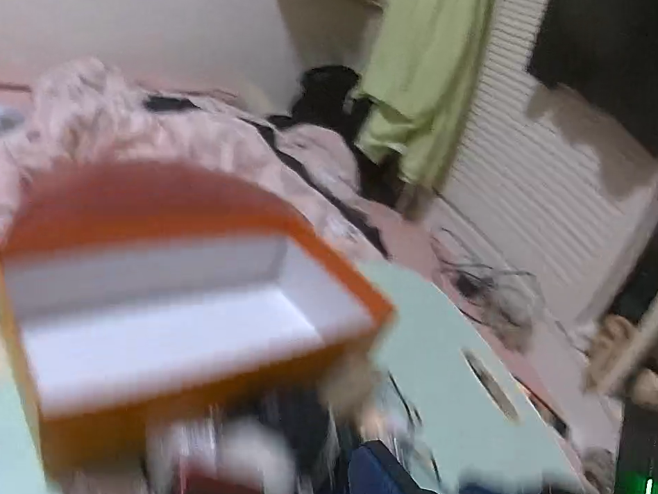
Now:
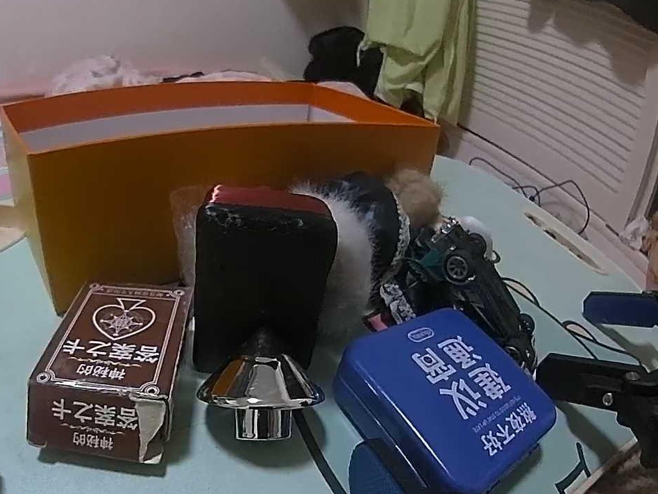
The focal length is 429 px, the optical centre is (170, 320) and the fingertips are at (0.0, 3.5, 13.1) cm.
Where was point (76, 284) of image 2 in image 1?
[63, 464]
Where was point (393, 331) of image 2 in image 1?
out of view
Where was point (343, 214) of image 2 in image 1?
[274, 466]
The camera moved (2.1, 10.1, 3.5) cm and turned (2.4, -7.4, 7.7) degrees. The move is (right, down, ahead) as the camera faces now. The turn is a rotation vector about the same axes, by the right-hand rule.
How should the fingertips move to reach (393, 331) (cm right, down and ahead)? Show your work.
Match in image 1: out of view, so can't triangulate
Depth by eye ~ 12.4 cm
Right of the camera ~ 7.1 cm
Down from the camera ~ 0.4 cm
From the fingertips = (right, down, depth) - fingertips = (7.1, 0.4, 12.4) - (0.0, 3.5, 13.1) = (7.1, -3.1, -0.7) cm
Would closing now pinch that exact spot? no
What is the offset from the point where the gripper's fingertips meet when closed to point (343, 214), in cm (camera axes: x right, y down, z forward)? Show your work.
Match in image 1: (274, 466)
Lens distortion: too large to triangulate
Depth by eye ~ 14.1 cm
Right of the camera ~ 6.2 cm
Down from the camera ~ -3.8 cm
From the fingertips = (right, down, depth) - fingertips = (6.2, -3.8, 14.1) - (0.0, 3.5, 13.1) = (6.2, -7.3, 1.0) cm
Would closing now pinch that exact spot? no
